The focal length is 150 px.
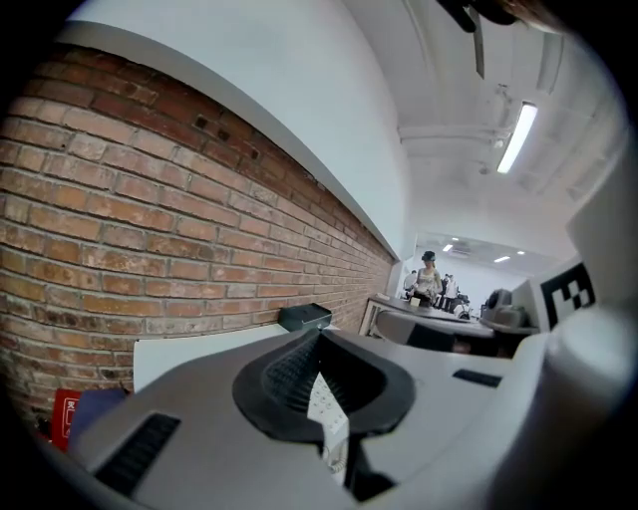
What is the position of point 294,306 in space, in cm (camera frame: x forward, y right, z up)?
(73.7, -12.5, -26.0)

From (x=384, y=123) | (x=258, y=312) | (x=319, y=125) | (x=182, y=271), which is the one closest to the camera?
(x=182, y=271)

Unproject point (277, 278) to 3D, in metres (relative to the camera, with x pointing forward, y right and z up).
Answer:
(0.624, -0.177, -0.098)

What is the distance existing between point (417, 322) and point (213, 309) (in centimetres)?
54.6

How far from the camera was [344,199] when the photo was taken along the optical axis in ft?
2.560

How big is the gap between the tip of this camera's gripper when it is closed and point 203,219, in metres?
0.447

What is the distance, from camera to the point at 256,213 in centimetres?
49.3

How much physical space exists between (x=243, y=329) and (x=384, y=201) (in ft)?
4.390

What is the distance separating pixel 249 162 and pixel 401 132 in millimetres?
2034

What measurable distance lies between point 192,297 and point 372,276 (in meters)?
1.768

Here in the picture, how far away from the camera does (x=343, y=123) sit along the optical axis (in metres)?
0.555

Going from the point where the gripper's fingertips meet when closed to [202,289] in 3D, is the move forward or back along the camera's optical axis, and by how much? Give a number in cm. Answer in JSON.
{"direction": "forward", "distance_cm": 27.7}

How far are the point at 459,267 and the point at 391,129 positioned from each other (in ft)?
18.188

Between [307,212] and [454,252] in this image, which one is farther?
[454,252]

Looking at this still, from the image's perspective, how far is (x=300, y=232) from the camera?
0.684 meters

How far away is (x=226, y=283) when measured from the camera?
0.448 meters

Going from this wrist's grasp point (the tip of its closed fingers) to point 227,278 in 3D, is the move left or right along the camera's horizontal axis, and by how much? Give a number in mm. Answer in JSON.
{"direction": "left", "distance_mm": 309}

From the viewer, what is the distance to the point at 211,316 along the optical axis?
416 millimetres

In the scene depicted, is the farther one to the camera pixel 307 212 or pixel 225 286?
pixel 307 212

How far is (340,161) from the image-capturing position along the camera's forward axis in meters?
0.588

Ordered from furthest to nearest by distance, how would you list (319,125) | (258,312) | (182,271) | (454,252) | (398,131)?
(454,252), (398,131), (258,312), (319,125), (182,271)

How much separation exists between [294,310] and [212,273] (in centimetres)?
40.1

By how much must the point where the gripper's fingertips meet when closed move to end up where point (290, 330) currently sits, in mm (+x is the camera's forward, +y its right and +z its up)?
(496, -132, -272)

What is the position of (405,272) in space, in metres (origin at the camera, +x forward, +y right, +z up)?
(3.007, 1.873, -0.371)

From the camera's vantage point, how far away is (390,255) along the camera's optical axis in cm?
249.0

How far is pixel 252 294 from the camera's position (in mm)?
537

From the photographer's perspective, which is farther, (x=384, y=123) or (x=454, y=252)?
(x=454, y=252)
